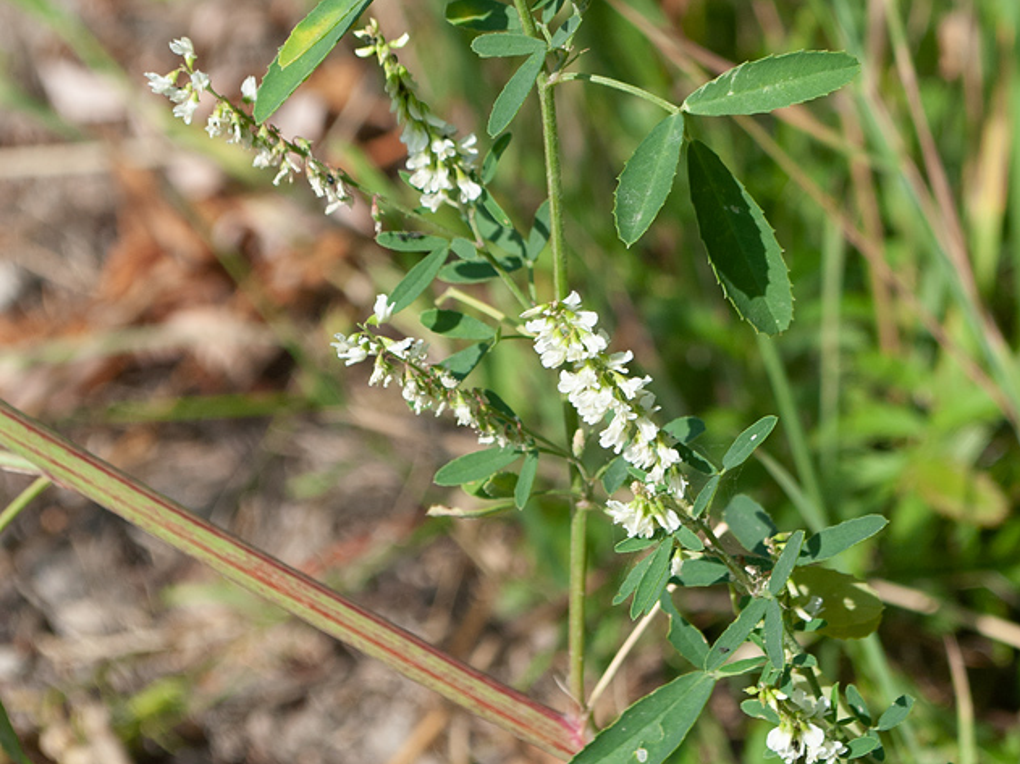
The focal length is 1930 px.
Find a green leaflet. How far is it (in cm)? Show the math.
Pixel: (739, 244)
Opposite edges: (695, 142), (779, 333)
Span in the image = sqrt((779 - 695)^2 + (333 - 142)^2) = 209 px
Real span: about 2.4 cm
Distance = focal length * real span / span in the image = 1930 * 2.4 / 209 = 22.2 cm
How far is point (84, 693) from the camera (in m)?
0.38
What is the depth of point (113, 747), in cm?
37.0
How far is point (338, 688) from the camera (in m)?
0.39
